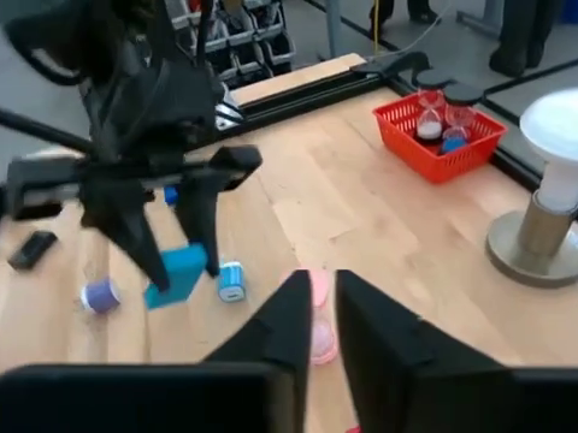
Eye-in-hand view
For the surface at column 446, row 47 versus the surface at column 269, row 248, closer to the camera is the surface at column 269, row 248.
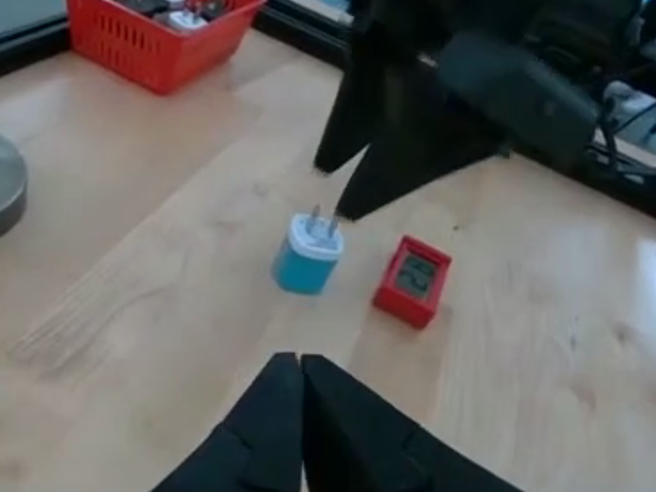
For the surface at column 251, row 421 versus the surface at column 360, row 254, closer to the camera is the surface at column 251, row 421.
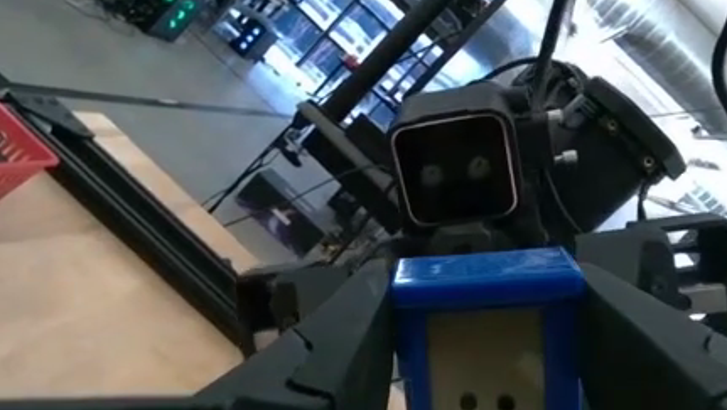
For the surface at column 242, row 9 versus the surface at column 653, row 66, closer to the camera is the surface at column 653, row 66.
